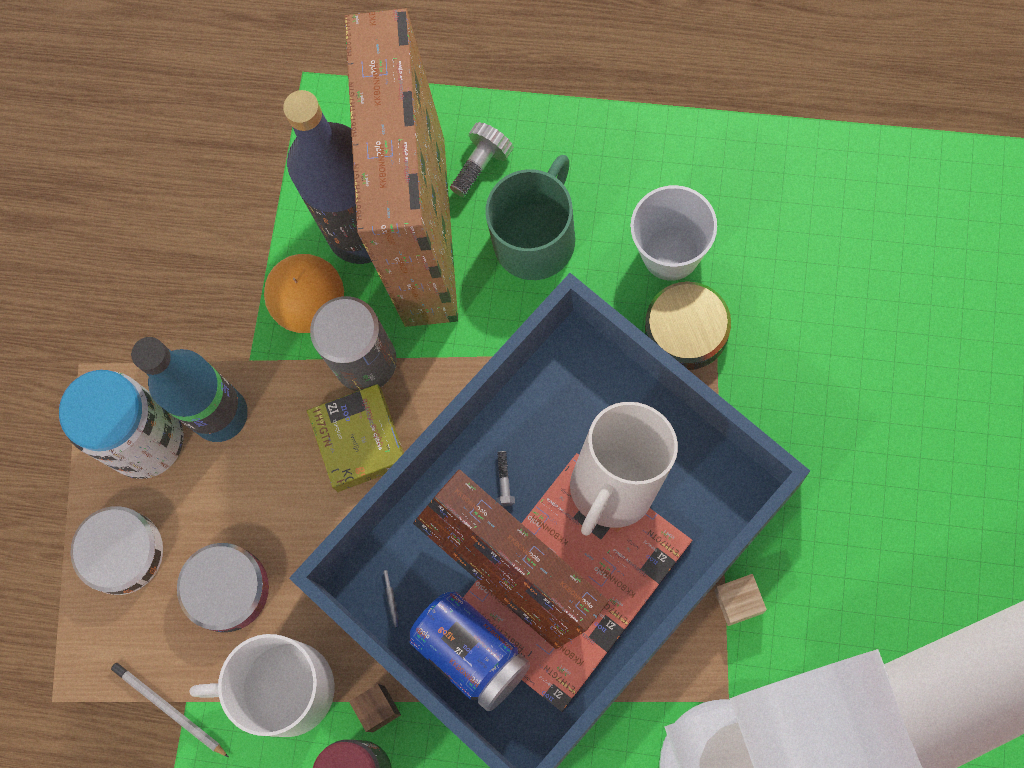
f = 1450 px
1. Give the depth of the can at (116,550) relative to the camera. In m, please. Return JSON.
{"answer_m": 1.4}
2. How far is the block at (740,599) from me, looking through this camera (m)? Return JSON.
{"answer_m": 1.4}
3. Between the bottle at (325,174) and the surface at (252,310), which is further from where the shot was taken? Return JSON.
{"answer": "surface at (252,310)"}
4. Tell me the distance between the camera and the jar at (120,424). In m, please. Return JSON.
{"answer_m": 1.3}
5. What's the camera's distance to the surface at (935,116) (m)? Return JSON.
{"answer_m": 2.4}
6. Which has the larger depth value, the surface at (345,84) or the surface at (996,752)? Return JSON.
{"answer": "surface at (345,84)"}
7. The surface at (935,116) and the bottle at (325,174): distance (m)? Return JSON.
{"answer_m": 1.4}
